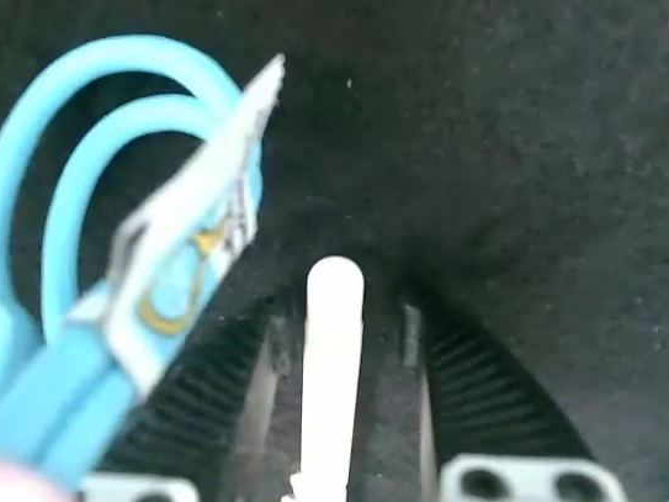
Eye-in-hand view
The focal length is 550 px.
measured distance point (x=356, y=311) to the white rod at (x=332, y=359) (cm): 1.3
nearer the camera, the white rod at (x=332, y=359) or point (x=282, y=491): white rod at (x=332, y=359)
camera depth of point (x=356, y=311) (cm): 11.8
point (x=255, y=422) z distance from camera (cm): 10.5
